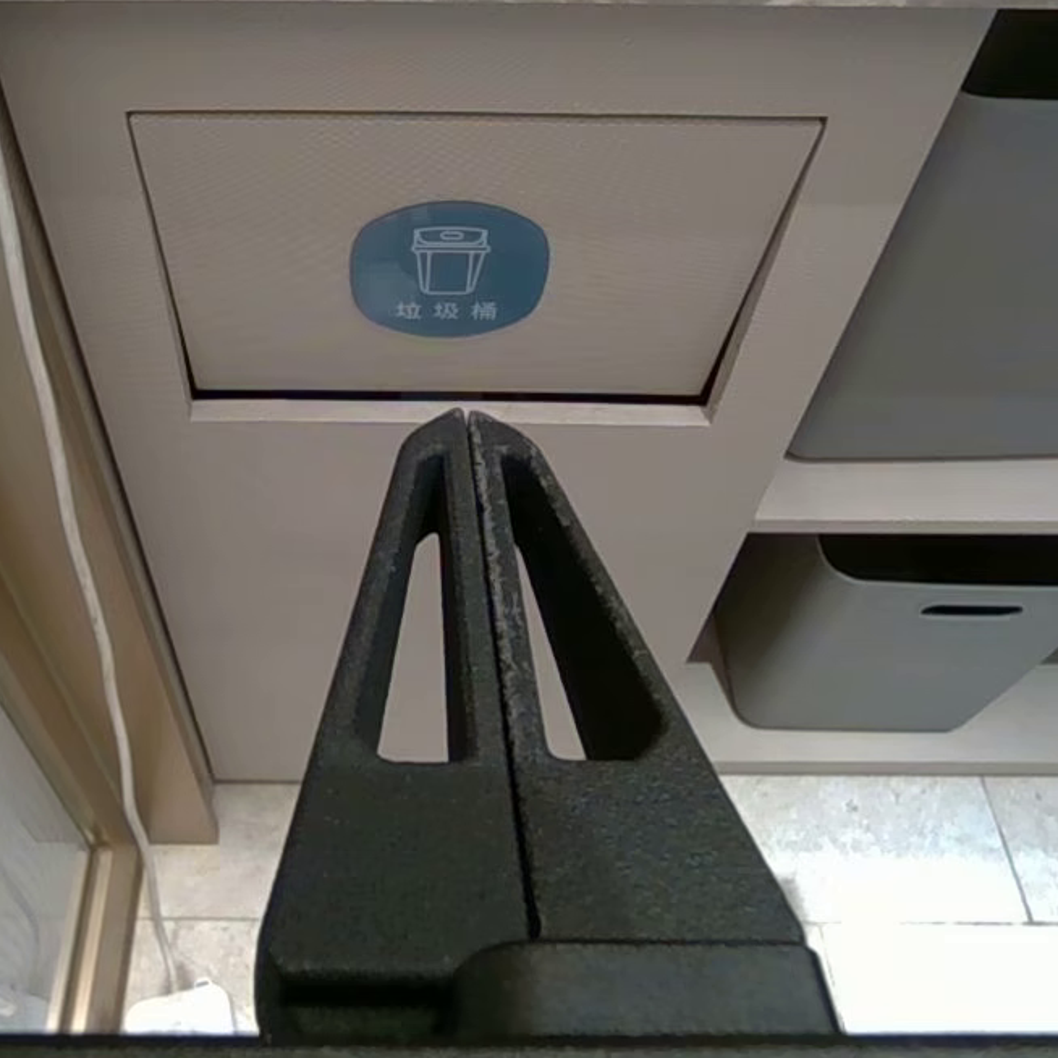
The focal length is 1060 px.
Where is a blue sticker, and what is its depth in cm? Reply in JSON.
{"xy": [450, 254], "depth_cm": 53.0}
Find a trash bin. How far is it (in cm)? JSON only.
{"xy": [882, 626], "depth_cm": 87.3}
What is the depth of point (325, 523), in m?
0.704
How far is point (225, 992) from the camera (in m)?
0.951
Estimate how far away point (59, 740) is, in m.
0.778
